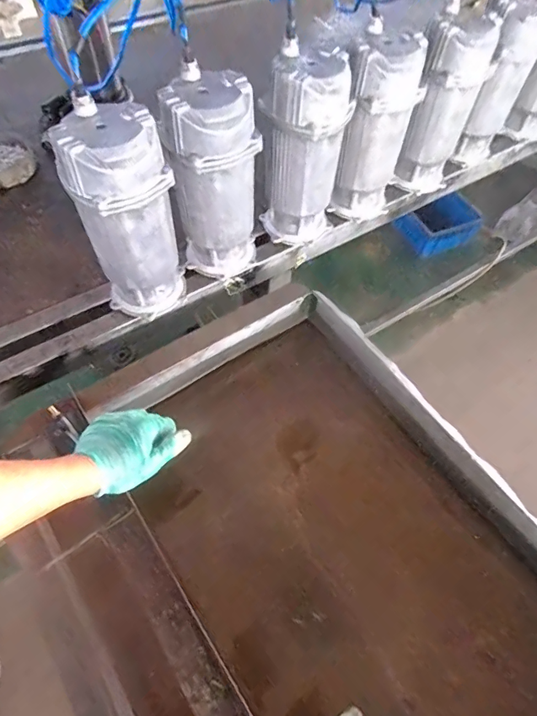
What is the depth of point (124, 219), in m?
0.59
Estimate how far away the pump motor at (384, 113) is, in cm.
79.4
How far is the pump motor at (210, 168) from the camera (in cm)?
69.5
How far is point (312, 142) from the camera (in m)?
0.69
